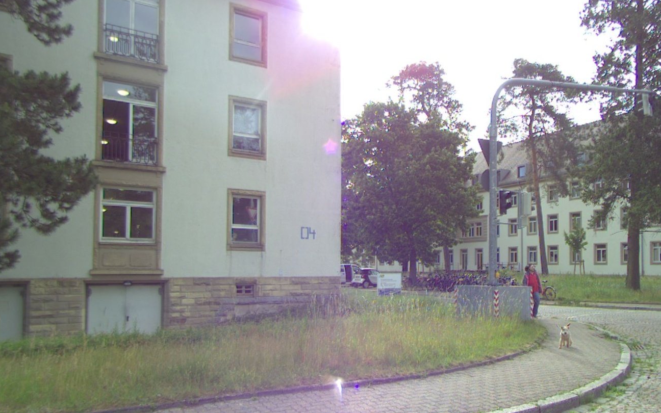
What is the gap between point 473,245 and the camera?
2716 inches

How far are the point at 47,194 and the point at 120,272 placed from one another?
5931 millimetres

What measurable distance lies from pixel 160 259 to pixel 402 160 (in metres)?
19.2

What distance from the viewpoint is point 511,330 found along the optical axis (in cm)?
997

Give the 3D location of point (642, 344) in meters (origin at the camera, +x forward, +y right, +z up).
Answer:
(10.32, 6.65, -2.82)

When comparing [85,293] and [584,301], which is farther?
[584,301]

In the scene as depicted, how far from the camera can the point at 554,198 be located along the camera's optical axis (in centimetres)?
5802

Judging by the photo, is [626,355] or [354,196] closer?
[626,355]

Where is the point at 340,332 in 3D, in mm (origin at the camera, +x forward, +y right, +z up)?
(7565, 153, -1847)

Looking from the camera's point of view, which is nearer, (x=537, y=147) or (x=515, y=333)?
(x=515, y=333)

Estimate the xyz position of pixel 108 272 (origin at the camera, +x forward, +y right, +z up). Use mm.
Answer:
(16984, -7433, -2142)

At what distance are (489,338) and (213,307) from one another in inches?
478

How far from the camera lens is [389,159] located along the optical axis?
36.7m

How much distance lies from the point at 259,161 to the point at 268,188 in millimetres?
1042

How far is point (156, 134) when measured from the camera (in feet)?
59.6

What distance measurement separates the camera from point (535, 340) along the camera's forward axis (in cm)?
969

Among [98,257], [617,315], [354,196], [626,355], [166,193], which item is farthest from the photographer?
[354,196]

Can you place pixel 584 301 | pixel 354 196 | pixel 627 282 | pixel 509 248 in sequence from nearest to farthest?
pixel 584 301 → pixel 627 282 → pixel 354 196 → pixel 509 248

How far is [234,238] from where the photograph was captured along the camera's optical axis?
19400 millimetres

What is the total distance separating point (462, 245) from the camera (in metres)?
70.8

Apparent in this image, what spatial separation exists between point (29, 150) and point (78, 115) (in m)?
3.61

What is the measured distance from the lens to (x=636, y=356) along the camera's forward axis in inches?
354

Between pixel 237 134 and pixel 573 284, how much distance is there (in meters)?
18.9
